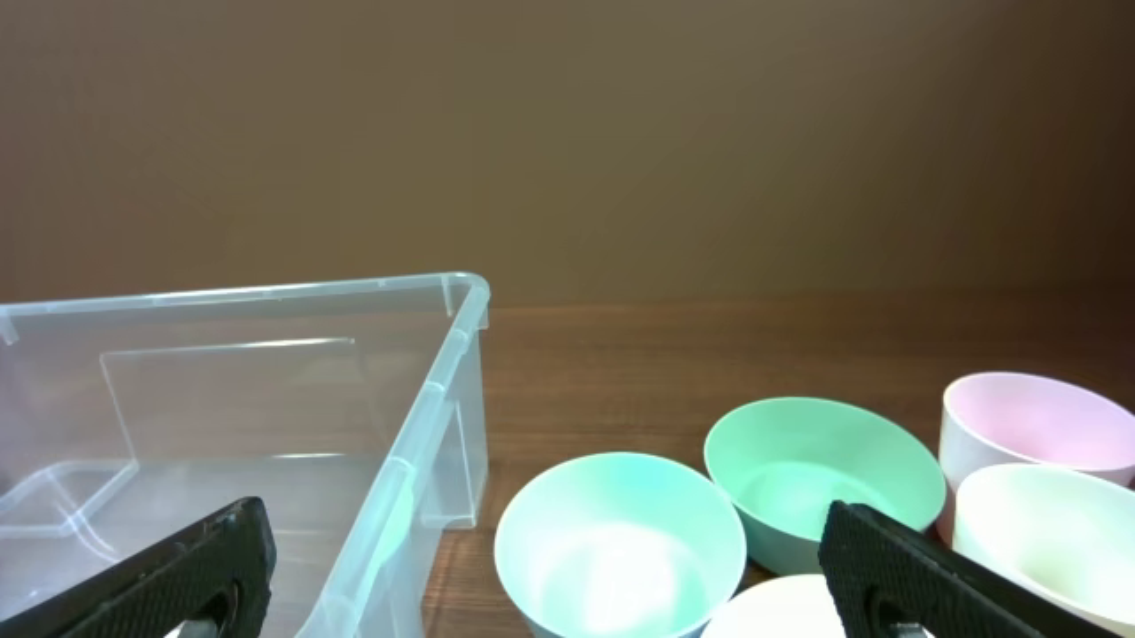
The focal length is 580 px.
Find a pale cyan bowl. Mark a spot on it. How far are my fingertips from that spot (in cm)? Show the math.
Where the fingertips would meet: at (561, 528), depth ≈ 9.5 cm
Pale cyan bowl: at (621, 541), depth ≈ 32.5 cm
Forward = object depth - fingertip depth = 32.5 - 9.5 = 23.0 cm
Right of the fingertips ≈ 3.4 cm
Down from the fingertips ≈ 9.2 cm
Straight-line distance = sqrt(forward^2 + right^2 + down^2) = sqrt(23.0^2 + 3.4^2 + 9.2^2) = 25.0 cm
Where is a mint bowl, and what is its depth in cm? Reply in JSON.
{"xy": [825, 470], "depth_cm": 35.8}
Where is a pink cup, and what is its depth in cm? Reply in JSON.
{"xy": [1038, 417], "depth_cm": 29.9}
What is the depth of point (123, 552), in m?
0.351
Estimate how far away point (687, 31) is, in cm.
51.1
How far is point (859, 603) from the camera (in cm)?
8.6
